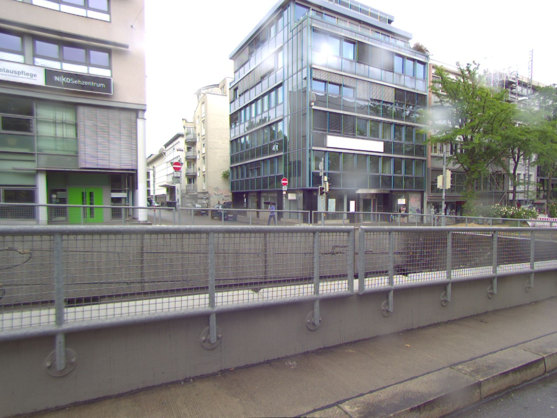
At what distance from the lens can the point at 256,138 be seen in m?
36.0

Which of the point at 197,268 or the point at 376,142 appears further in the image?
the point at 376,142

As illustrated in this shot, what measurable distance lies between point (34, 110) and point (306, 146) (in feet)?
57.1

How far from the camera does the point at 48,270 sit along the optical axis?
8953 mm

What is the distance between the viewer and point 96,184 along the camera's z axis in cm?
2152

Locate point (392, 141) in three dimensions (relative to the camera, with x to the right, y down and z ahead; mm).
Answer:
(10824, -6130, 32243)

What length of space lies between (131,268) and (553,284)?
32.2 ft

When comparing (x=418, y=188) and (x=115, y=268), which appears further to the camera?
(x=418, y=188)

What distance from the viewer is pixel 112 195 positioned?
22.0 m

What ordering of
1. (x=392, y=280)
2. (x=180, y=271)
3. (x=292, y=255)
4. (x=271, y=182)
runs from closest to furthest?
(x=180, y=271) < (x=292, y=255) < (x=392, y=280) < (x=271, y=182)

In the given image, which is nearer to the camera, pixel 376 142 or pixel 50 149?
pixel 50 149

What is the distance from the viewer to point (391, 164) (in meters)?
31.9

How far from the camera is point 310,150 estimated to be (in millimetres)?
27265

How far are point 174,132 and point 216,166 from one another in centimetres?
2422

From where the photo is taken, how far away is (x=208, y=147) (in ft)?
175

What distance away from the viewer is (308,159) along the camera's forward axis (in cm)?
2710

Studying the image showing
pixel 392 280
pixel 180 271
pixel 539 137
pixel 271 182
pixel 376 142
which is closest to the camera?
pixel 180 271

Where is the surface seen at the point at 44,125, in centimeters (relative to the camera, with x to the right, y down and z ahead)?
(-1279, -439, 1922)

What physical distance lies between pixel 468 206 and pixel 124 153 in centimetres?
2845

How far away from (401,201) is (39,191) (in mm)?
28365

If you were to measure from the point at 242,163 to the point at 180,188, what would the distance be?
37.2 m

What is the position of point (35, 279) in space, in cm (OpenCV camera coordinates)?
(-607, 169, 878)

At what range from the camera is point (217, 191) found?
54135mm
